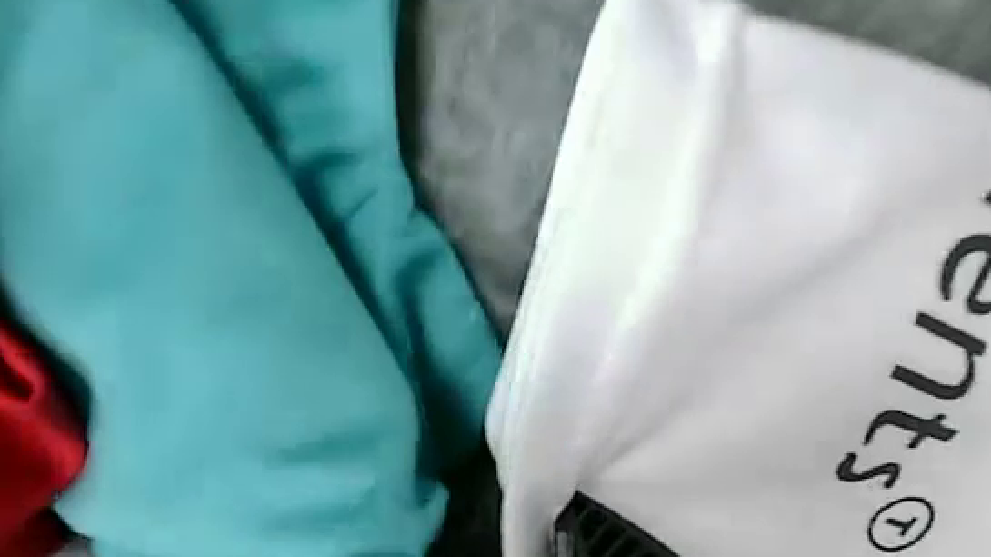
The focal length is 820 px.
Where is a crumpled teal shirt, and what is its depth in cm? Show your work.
Position in the image: (220, 273)
Opposite edges: (46, 345), (451, 248)
Apparent size = √((451 - 46)² + (345 - 248)²) = 416 px
Actual size ≈ 5.7 cm
Distance from the camera = focal length · actual size / apparent size = 820 · 5.7 / 416 = 11.2 cm
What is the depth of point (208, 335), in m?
0.106
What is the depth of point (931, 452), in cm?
14.0
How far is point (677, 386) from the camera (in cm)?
13.1
